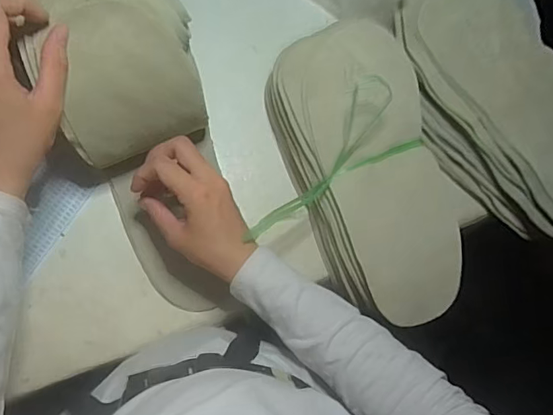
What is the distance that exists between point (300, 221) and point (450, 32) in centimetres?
22.7

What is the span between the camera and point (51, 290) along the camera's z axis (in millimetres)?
439

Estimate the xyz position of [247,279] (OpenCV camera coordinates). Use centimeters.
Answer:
(-2.5, 6.0, 38.2)

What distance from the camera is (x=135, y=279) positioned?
0.454 m

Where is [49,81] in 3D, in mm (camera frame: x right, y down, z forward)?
(-158, -85, 332)

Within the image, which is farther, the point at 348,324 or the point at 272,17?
the point at 272,17

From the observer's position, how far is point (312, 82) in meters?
0.457

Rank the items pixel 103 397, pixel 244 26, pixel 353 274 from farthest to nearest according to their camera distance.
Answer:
pixel 244 26 > pixel 353 274 > pixel 103 397

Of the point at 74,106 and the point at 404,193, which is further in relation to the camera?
the point at 404,193

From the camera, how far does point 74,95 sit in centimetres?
36.0

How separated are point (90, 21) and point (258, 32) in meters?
0.219

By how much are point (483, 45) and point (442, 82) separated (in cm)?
5.5

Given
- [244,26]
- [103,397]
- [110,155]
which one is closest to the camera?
[103,397]

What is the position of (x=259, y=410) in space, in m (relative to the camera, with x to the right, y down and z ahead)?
(-0.011, 0.130, 0.289)

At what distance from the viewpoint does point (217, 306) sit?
1.536ft

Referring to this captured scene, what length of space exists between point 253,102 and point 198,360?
0.274 metres

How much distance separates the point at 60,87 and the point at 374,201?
27.9 cm

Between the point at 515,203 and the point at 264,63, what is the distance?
0.963ft

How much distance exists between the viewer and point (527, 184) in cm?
50.1

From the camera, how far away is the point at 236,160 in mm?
502

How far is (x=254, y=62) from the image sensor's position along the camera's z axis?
0.516m

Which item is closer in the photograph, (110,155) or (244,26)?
(110,155)

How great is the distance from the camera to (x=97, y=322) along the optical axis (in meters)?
0.440
